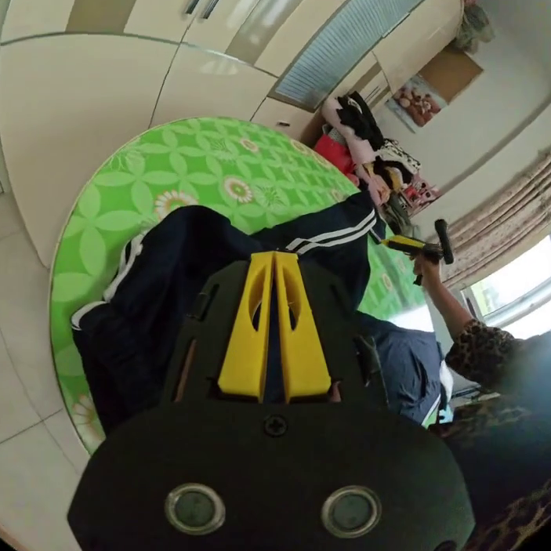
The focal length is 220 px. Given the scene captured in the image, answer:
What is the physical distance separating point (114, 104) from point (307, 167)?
2.506ft

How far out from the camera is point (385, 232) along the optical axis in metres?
1.042

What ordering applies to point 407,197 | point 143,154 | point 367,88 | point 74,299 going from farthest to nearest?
point 407,197 > point 367,88 > point 143,154 > point 74,299

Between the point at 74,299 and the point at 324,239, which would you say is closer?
the point at 74,299

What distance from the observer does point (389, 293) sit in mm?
810

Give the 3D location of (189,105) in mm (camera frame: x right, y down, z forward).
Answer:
(-349, -687, 680)

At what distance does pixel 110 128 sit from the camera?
1.717 feet

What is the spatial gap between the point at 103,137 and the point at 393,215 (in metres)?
2.429

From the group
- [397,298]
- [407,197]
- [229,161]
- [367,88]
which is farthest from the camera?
[407,197]

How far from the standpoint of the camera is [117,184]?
1.015ft

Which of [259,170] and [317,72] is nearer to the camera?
[259,170]

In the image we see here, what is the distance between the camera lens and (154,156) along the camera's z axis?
383 millimetres

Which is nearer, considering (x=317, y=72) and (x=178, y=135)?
(x=178, y=135)

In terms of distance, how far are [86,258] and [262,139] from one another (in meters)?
0.697

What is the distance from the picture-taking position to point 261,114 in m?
1.024

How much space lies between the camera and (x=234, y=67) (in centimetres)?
62.7

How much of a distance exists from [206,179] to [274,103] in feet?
3.076

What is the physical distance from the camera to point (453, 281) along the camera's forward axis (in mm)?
2199

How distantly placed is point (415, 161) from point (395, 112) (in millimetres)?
818

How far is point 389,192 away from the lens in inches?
78.78

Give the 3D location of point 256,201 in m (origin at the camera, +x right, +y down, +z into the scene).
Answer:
(-0.046, -0.181, 0.519)

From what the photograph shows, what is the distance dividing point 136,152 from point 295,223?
16.25 inches

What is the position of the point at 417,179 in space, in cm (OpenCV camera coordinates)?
(174.4, -112.1, 218.8)
